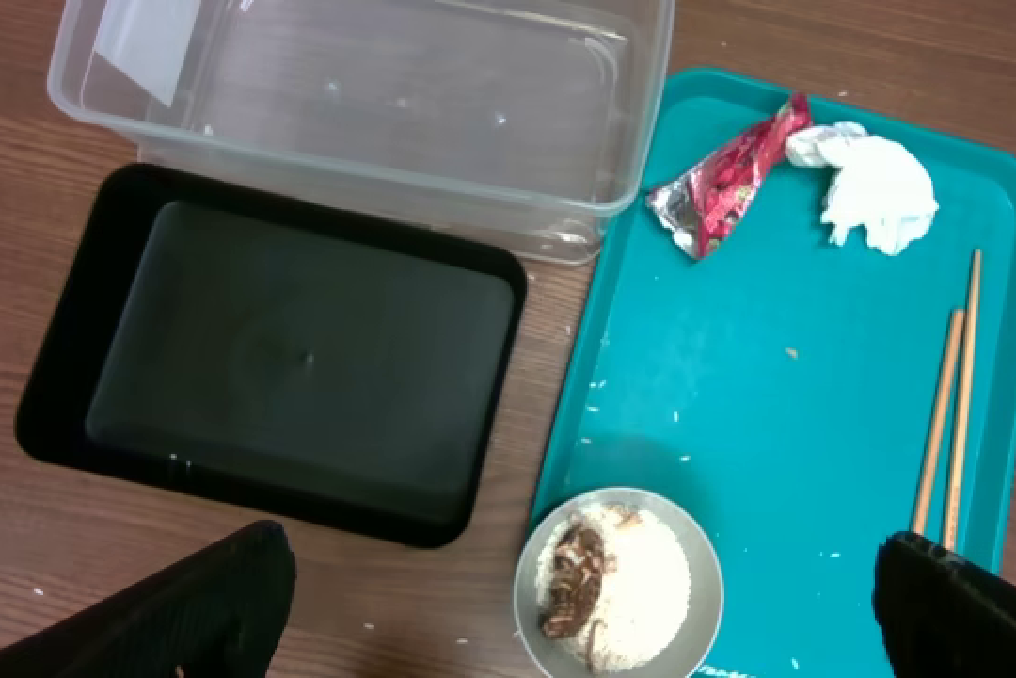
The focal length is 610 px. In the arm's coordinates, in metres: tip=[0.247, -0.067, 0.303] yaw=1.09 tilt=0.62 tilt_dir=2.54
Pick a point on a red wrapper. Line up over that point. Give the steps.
Red wrapper: pixel (700, 204)
Going straight down, the gripper lands at: (546, 466)
Error right in the picture ≈ 0.099 m
Error up in the picture ≈ 0.170 m
Picture right, in the arm's axes = (cos(yaw), sin(yaw)) = (cos(1.09), sin(1.09)) = (0.462, 0.887)
Picture up, in the arm's axes = (-sin(yaw), cos(yaw)) = (-0.887, 0.462)
Move = error right * picture right + error up * picture up = 0.099 * (0.462, 0.887) + 0.170 * (-0.887, 0.462) = (-0.105, 0.166) m
New position = tip + move = (0.247, -0.067) + (-0.105, 0.166) = (0.142, 0.099) m
Distance to move = sqrt((-0.105)^2 + 0.166^2) = 0.196 m
Lined up before moving (within 0.02 m)? 0.196 >= 0.02, so no
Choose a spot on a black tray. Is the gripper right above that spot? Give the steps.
Black tray: pixel (269, 370)
Going straight down, the gripper lands at: (546, 466)
Error right in the picture ≈ -0.180 m
Error up in the picture ≈ 0.060 m
Picture right, in the arm's axes = (cos(yaw), sin(yaw)) = (cos(1.09), sin(1.09)) = (0.462, 0.887)
Picture up, in the arm's axes = (-sin(yaw), cos(yaw)) = (-0.887, 0.462)
Move = error right * picture right + error up * picture up = -0.180 * (0.462, 0.887) + 0.060 * (-0.887, 0.462) = (-0.136, -0.132) m
New position = tip + move = (0.247, -0.067) + (-0.136, -0.132) = (0.111, -0.199) m
Distance to move = sqrt((-0.136)^2 + (-0.132)^2) = 0.190 m
Lined up (within 0.02 m)? 0.190 >= 0.02, so no
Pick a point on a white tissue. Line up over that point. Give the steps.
White tissue: pixel (879, 198)
Going straight down, the gripper lands at: (546, 466)
Error right in the picture ≈ 0.216 m
Error up in the picture ≈ 0.175 m
Picture right, in the arm's axes = (cos(yaw), sin(yaw)) = (cos(1.09), sin(1.09)) = (0.462, 0.887)
Picture up, in the arm's axes = (-sin(yaw), cos(yaw)) = (-0.887, 0.462)
Move = error right * picture right + error up * picture up = 0.216 * (0.462, 0.887) + 0.175 * (-0.887, 0.462) = (-0.055, 0.272) m
New position = tip + move = (0.247, -0.067) + (-0.055, 0.272) = (0.192, 0.205) m
Distance to move = sqrt((-0.055)^2 + 0.272^2) = 0.278 m
Lined up before moving (within 0.02 m)? 0.278 >= 0.02, so no
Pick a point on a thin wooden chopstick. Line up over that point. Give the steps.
Thin wooden chopstick: pixel (958, 313)
Going straight down, the gripper lands at: (546, 466)
Error right in the picture ≈ 0.289 m
Error up in the picture ≈ 0.106 m
Picture right, in the arm's axes = (cos(yaw), sin(yaw)) = (cos(1.09), sin(1.09)) = (0.462, 0.887)
Picture up, in the arm's axes = (-sin(yaw), cos(yaw)) = (-0.887, 0.462)
Move = error right * picture right + error up * picture up = 0.289 * (0.462, 0.887) + 0.106 * (-0.887, 0.462) = (0.039, 0.305) m
New position = tip + move = (0.247, -0.067) + (0.039, 0.305) = (0.286, 0.238) m
Distance to move = sqrt(0.039^2 + 0.305^2) = 0.307 m
Lined up before moving (within 0.02 m)? 0.307 >= 0.02, so no
